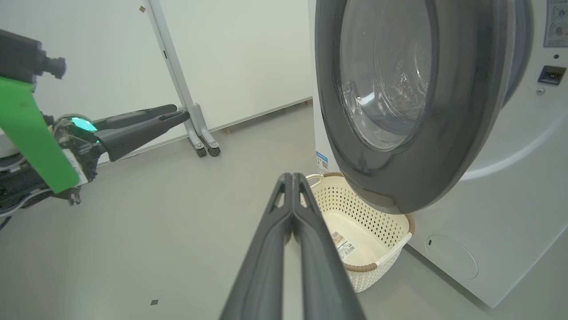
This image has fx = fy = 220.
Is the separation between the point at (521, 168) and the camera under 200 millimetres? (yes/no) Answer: No
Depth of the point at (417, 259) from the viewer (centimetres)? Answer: 55.8 centimetres
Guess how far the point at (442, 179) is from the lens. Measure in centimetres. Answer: 23.0 centimetres
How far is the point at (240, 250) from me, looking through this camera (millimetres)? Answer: 657 millimetres
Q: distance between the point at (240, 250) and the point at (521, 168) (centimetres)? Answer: 64.0 centimetres
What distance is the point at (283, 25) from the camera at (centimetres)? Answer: 113.1 centimetres
